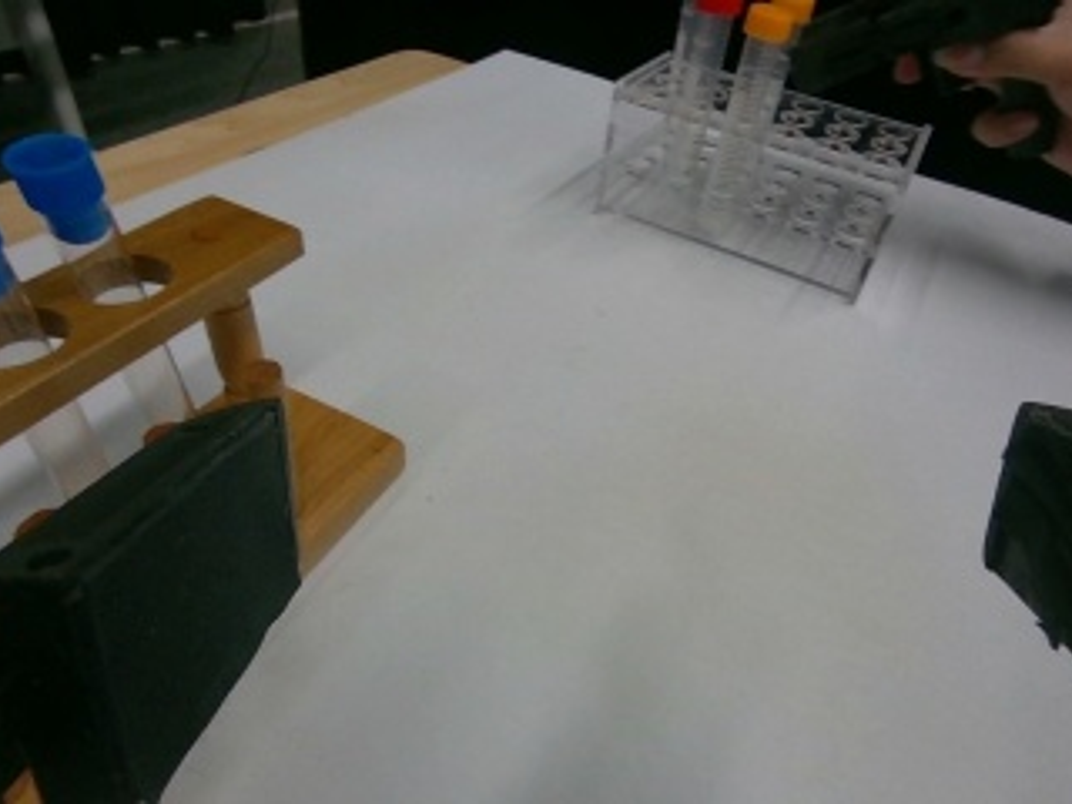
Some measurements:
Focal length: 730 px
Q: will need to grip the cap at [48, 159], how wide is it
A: For the cap at [48, 159], the width is 1.5 centimetres.
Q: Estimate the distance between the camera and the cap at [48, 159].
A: The picture puts the cap at [48, 159] at a depth of 15.7 centimetres.
